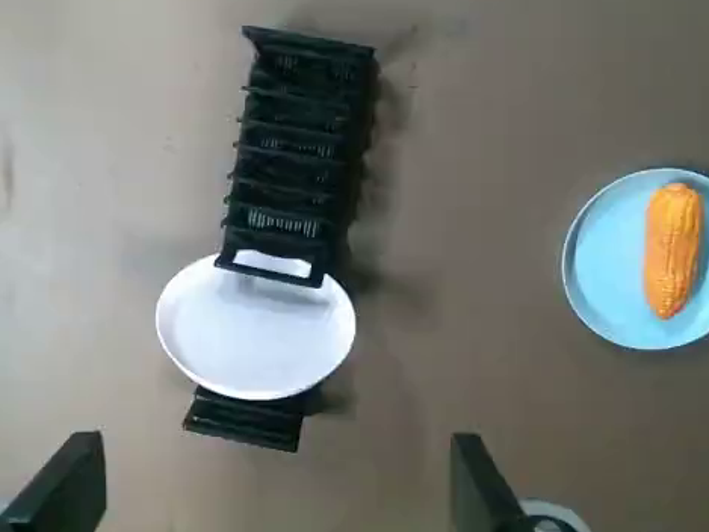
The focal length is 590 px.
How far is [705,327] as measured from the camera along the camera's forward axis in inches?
24.87

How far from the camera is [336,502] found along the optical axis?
2.303ft

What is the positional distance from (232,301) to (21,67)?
34.0 centimetres

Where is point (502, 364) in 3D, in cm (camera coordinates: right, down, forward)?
(16.0, 10.7, 65.8)

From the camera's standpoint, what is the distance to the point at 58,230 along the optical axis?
2.074ft

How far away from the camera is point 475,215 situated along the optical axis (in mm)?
620

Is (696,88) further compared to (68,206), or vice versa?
(68,206)

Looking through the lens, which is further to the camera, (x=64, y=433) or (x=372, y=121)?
(x=64, y=433)

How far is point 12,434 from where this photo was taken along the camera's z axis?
69.2 centimetres

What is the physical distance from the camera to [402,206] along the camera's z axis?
24.37 inches

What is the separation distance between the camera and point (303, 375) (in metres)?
0.512

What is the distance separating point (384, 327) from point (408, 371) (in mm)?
57

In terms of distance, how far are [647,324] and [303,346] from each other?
0.367 metres

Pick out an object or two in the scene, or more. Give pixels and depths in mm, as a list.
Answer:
- corn [671,245]: 587 mm

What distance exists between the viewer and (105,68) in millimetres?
590

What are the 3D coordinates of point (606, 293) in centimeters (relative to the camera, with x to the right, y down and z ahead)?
(26.3, 2.8, 63.3)

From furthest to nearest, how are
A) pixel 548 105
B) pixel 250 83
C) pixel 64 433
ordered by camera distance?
1. pixel 64 433
2. pixel 548 105
3. pixel 250 83

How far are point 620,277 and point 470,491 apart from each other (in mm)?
566
